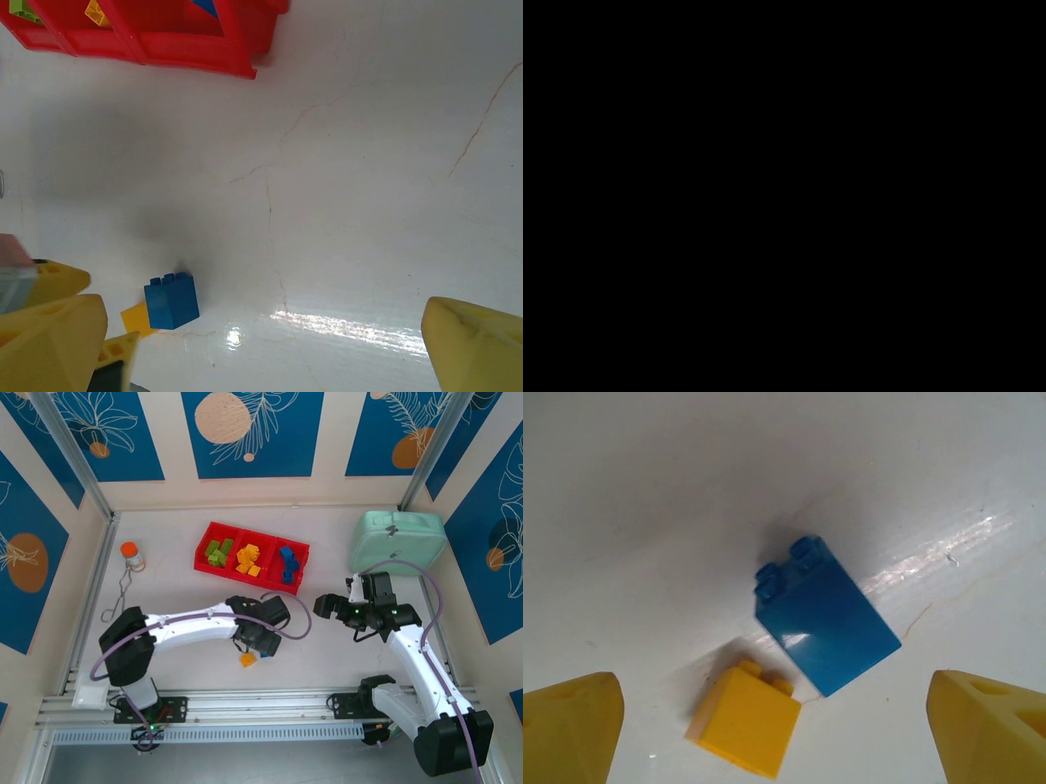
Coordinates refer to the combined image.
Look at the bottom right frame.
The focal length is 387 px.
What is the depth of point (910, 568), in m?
0.15
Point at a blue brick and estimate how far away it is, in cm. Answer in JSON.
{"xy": [825, 627], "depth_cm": 12.3}
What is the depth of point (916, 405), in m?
0.14
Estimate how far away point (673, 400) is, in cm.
13.6
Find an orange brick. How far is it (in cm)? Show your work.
Position in the image: (746, 720)
Edges: (706, 695), (790, 738)
Apparent span = sqrt((790 - 706)**2 + (738 - 695)**2) = 94 px
Physical span ~ 3.7 cm
Distance from the camera = focal length * physical span / apparent span = 387 * 3.7 / 94 = 15.2 cm
